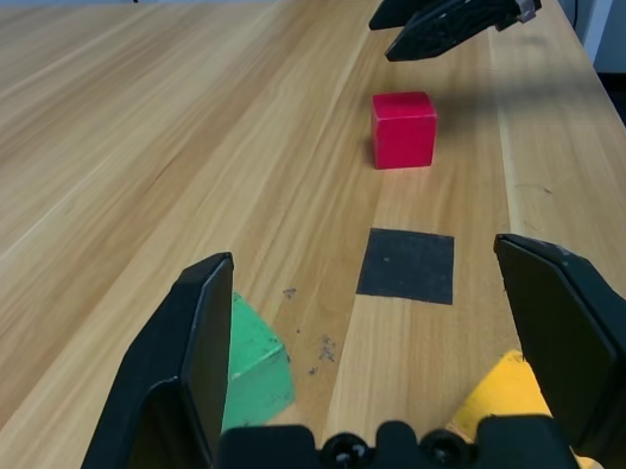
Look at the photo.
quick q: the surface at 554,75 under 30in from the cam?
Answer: yep
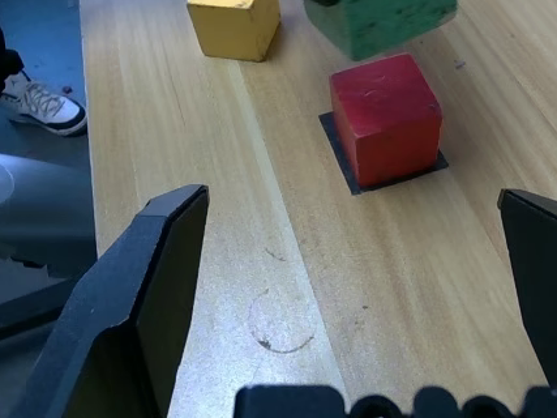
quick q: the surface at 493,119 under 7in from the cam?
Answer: nope
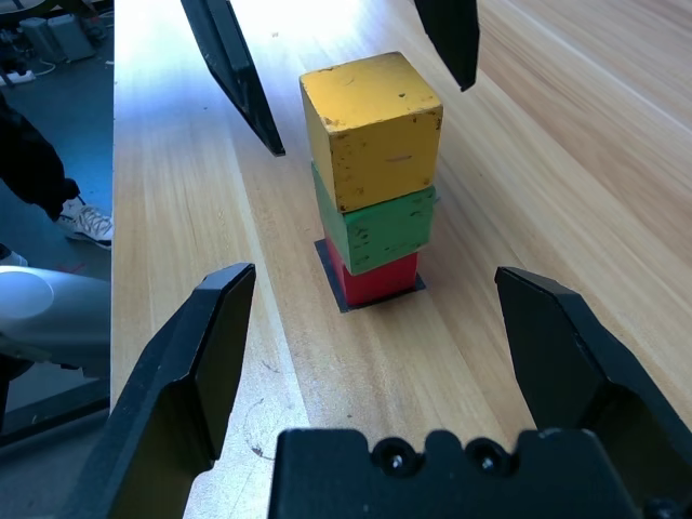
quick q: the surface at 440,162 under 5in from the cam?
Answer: nope
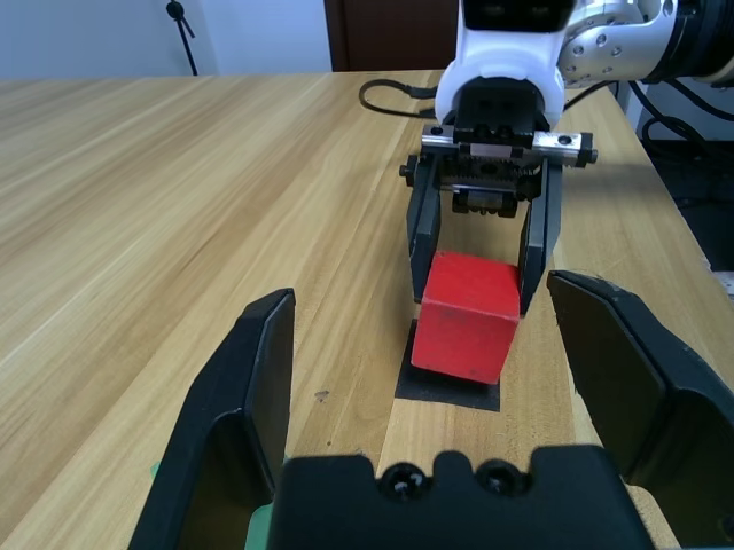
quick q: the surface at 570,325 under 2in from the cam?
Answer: nope
